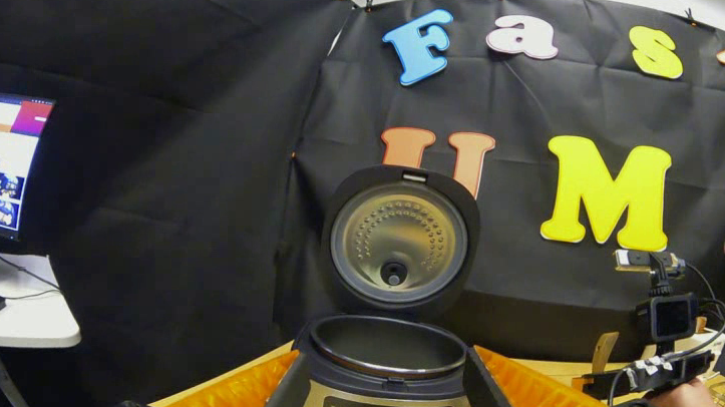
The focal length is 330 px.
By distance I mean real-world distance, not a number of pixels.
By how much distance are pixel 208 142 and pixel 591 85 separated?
1.057m

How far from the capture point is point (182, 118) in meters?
0.739

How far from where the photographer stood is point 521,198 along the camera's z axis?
0.685 metres

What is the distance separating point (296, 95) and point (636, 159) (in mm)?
1007

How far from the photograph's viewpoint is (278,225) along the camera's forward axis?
2.987ft

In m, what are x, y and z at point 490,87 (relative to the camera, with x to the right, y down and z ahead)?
(0.358, -0.384, 0.802)

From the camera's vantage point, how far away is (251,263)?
849 millimetres

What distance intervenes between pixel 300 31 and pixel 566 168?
988mm

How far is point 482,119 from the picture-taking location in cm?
78.9

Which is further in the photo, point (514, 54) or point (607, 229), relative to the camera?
point (514, 54)

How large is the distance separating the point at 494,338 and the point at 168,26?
1262 mm

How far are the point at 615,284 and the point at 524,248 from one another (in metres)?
0.250

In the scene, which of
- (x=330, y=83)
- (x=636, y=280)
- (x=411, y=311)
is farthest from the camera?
(x=330, y=83)

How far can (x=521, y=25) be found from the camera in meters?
0.790

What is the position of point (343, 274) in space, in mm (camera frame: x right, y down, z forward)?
(-27, 109, 423)

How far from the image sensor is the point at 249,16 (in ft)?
2.606

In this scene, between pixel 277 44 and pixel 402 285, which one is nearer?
pixel 402 285

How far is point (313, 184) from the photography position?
89.0 cm

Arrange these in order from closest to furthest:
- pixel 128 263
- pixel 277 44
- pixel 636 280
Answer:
pixel 636 280, pixel 128 263, pixel 277 44

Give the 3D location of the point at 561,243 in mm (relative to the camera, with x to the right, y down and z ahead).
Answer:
(450, 98, 616)

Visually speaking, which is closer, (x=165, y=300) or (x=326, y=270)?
(x=326, y=270)

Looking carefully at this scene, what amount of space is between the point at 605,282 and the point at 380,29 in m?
1.223

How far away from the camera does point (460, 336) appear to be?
0.683 m
